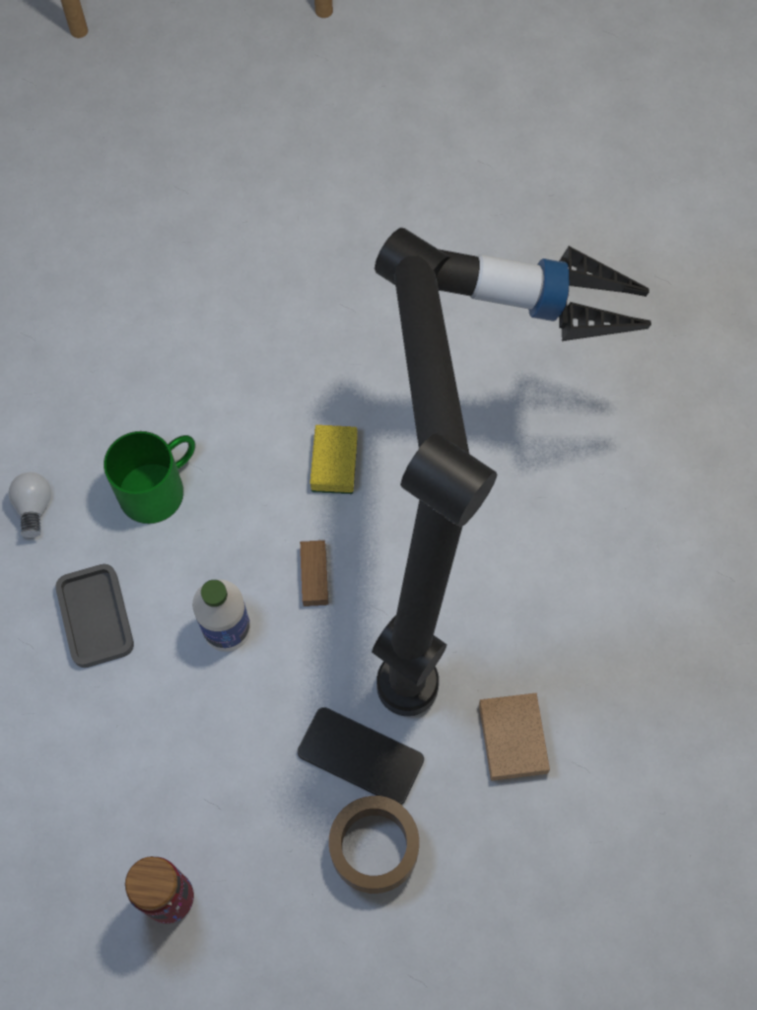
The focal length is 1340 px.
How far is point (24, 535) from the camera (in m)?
1.710
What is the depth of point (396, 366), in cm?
183.2
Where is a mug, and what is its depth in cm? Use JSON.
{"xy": [145, 470], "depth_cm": 176.9}
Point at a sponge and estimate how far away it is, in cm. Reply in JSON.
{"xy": [333, 459], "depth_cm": 174.5}
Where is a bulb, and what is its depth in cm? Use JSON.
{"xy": [30, 501], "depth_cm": 170.7}
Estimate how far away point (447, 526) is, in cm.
120.4
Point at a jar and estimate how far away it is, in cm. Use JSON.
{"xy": [159, 890], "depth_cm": 143.2}
